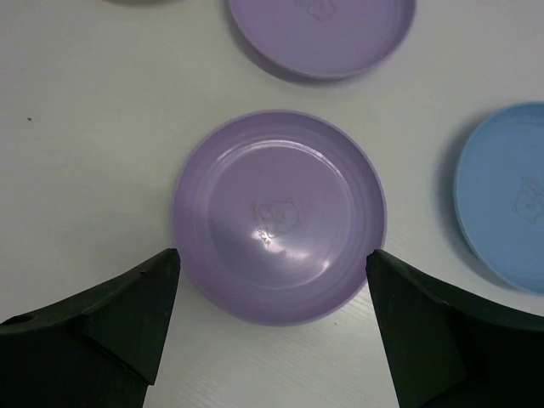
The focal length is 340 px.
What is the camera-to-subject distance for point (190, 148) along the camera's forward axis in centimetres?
33.0

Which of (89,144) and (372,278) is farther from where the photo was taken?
(89,144)

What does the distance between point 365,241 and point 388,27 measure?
234 mm

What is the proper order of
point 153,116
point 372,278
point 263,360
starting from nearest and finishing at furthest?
point 372,278
point 263,360
point 153,116

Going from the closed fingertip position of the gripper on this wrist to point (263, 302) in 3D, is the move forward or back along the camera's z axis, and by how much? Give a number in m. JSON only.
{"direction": "forward", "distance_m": 0.168}

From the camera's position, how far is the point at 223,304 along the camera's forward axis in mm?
298

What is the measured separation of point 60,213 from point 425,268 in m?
0.358

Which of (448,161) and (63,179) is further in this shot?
(448,161)

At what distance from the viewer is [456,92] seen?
36.5 cm

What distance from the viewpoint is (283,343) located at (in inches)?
12.37

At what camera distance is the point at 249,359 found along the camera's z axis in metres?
0.310

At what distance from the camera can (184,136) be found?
33.1 centimetres

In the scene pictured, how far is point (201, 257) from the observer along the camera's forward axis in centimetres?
31.7

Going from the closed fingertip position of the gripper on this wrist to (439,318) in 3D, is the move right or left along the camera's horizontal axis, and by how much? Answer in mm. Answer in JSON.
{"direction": "right", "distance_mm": 44}

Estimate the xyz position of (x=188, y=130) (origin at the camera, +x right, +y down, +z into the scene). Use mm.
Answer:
(-89, -77, 332)

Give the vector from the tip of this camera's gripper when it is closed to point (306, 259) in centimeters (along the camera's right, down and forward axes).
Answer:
(3.0, 2.8, 17.7)

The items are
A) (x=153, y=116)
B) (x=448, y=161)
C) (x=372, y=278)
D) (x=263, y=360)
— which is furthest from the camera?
(x=448, y=161)

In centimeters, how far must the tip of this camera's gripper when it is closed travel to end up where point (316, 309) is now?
18.5

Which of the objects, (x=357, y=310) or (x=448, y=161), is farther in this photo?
(x=448, y=161)

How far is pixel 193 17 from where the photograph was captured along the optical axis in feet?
1.143

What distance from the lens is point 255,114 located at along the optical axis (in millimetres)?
316

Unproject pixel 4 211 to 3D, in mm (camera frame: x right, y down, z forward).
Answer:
(-254, 3, 307)

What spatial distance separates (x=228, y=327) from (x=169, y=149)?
18.1cm

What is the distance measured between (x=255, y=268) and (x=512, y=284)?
0.816 ft

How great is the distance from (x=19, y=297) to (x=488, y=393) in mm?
363

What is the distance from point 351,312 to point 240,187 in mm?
162

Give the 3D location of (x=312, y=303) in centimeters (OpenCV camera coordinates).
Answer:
(3.3, 9.1, 32.0)
